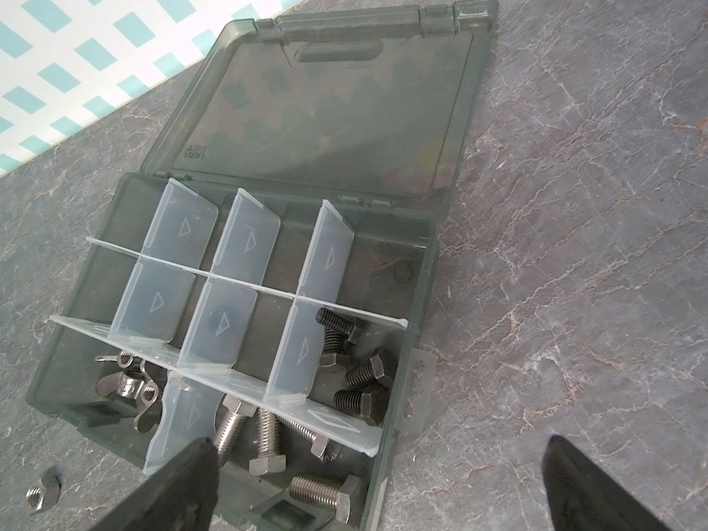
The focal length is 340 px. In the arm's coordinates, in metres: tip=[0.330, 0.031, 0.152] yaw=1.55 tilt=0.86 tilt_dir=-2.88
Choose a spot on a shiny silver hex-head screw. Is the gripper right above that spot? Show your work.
Shiny silver hex-head screw: pixel (269, 463)
Going straight down, the gripper lands at: (443, 425)
Gap right in the picture ≈ -0.114 m
Gap up in the picture ≈ -0.021 m
Picture right, in the arm's axes = (cos(yaw), sin(yaw)) = (cos(1.55), sin(1.55)) = (0.021, 1.000)
Picture up, in the arm's axes = (-sin(yaw), cos(yaw)) = (-1.000, 0.021)
Move = gap right · picture right + gap up · picture up = -0.114 · (0.021, 1.000) + (-0.021) · (-1.000, 0.021) = (0.019, -0.114) m
Goal = tip + move = (0.330, 0.031) + (0.019, -0.114) = (0.349, -0.083) m
Length of the move = √(0.019² + (-0.114)²) = 0.116 m
Lined up (within 0.02 m)? 0.116 ≥ 0.02, so no
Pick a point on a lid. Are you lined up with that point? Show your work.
Lid: pixel (326, 106)
Going straight down, the gripper lands at: (443, 425)
Gap right in the picture ≈ -0.091 m
Gap up in the picture ≈ 0.262 m
Picture right, in the arm's axes = (cos(yaw), sin(yaw)) = (cos(1.55), sin(1.55)) = (0.021, 1.000)
Picture up, in the arm's axes = (-sin(yaw), cos(yaw)) = (-1.000, 0.021)
Move = gap right · picture right + gap up · picture up = -0.091 · (0.021, 1.000) + 0.262 · (-1.000, 0.021) = (-0.264, -0.085) m
Goal = tip + move = (0.330, 0.031) + (-0.264, -0.085) = (0.066, -0.054) m
Length of the move = √((-0.264)² + (-0.085)²) = 0.277 m
Lined up (within 0.02 m)? 0.277 ≥ 0.02, so no
